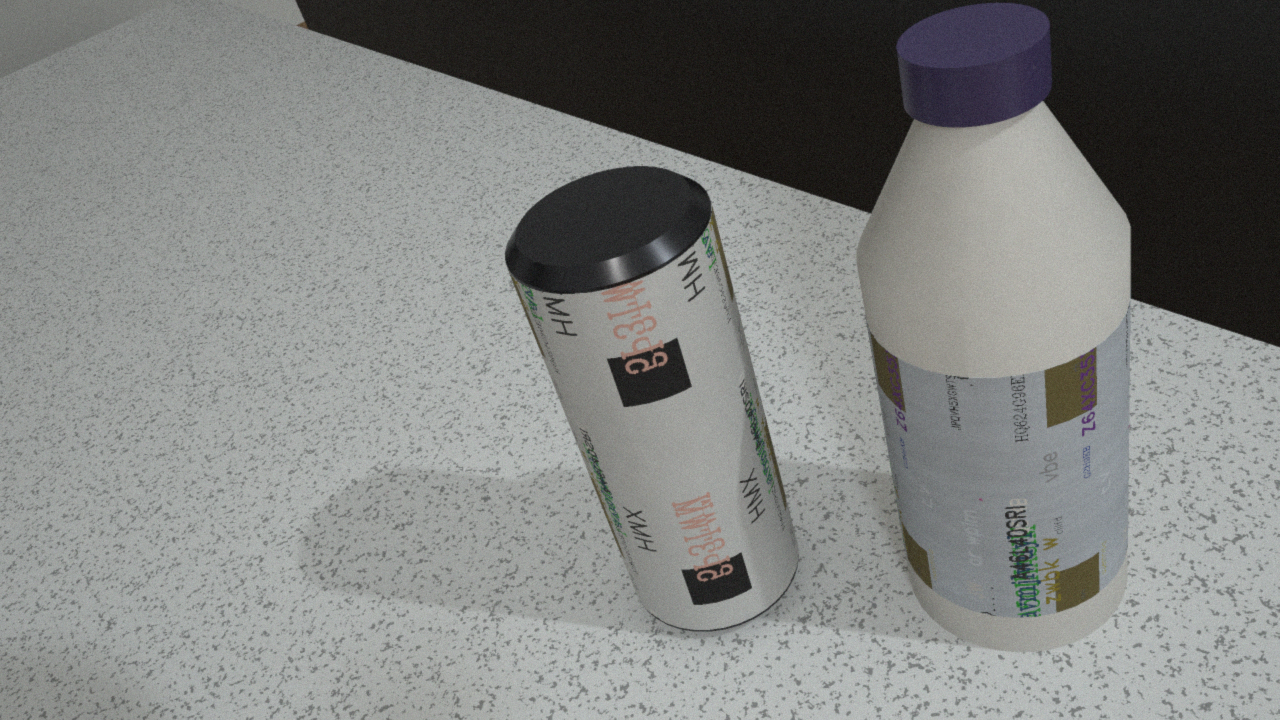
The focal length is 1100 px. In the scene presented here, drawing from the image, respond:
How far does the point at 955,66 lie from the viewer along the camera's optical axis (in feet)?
0.703

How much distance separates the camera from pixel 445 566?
0.382 m

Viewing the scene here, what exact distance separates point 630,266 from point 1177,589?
17.9 centimetres

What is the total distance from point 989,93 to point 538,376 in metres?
0.271

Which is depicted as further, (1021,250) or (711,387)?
(711,387)

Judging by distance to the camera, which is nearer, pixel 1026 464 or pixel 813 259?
pixel 1026 464

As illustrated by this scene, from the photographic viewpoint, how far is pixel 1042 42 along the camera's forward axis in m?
0.215

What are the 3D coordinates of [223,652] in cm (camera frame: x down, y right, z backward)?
(10.1, -14.3, -37.7)

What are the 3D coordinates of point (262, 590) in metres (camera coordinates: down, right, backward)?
(0.083, -0.136, -0.397)

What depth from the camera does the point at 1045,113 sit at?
22.8cm

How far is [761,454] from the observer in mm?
302

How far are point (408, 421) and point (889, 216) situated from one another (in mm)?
266

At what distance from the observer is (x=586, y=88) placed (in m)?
0.840

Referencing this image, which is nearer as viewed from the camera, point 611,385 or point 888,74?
point 611,385

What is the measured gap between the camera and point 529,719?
0.322 meters

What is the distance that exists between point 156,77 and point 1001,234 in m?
0.901

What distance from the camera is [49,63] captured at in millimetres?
1085
